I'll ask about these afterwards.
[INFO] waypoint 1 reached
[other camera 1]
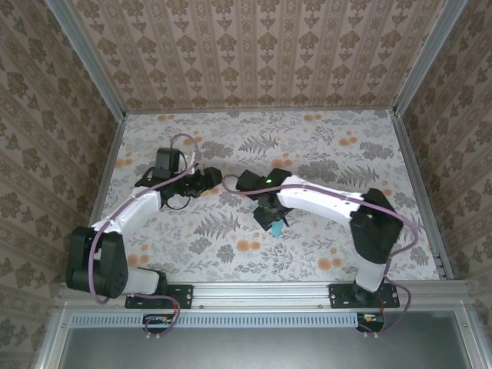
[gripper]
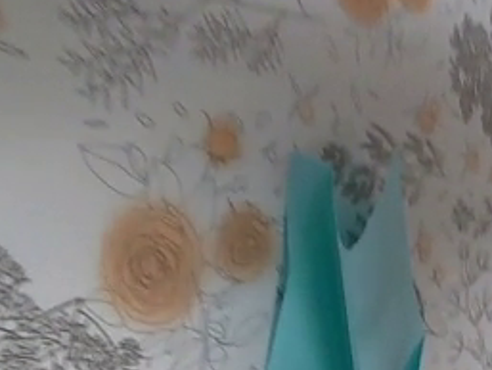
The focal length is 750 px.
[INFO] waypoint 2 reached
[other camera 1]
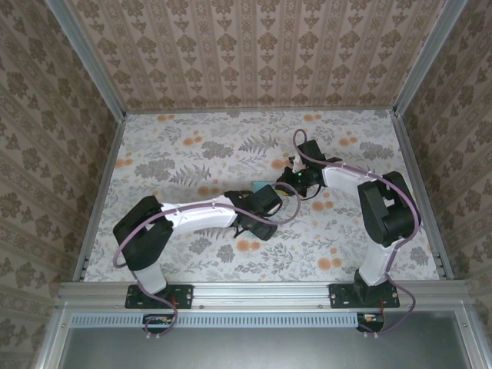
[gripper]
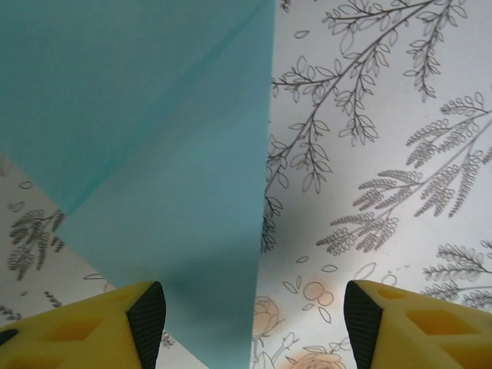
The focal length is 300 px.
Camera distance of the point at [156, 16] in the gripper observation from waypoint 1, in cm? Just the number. 25.8
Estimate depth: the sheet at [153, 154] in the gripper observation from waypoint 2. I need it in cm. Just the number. 12.4
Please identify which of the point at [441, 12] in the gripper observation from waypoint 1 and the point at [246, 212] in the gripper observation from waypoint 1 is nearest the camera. point at [246, 212] in the gripper observation from waypoint 1
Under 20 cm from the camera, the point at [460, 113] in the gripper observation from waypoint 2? yep
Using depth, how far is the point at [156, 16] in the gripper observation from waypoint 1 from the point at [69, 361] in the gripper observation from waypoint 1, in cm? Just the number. 11.6
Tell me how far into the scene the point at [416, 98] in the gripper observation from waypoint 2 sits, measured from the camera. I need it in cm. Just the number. 11.8
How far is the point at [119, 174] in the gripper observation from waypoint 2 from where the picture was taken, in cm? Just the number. 12.6
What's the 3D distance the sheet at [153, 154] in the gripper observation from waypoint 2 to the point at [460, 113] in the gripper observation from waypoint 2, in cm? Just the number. 12.5
